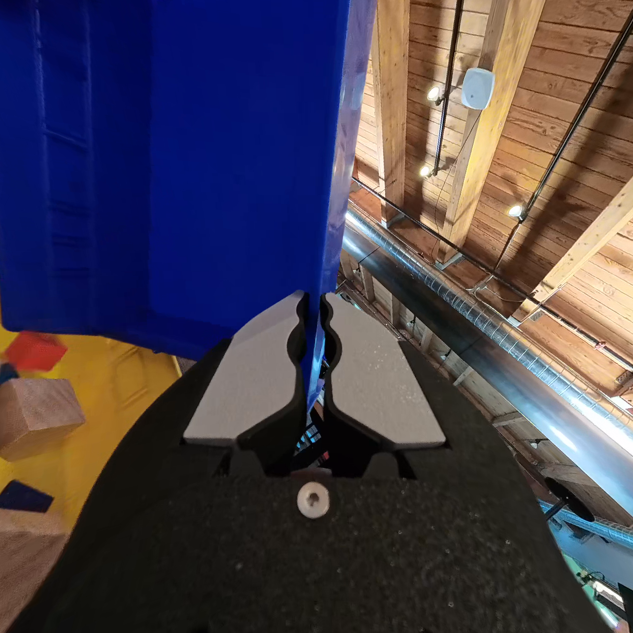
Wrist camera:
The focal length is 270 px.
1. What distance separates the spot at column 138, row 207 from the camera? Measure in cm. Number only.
21.2
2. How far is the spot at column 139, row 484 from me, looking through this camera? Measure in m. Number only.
0.055
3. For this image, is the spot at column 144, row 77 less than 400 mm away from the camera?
Yes
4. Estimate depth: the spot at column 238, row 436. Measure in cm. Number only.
6.4
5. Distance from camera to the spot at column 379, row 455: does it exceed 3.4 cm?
Yes
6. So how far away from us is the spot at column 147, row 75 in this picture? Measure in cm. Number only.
20.0
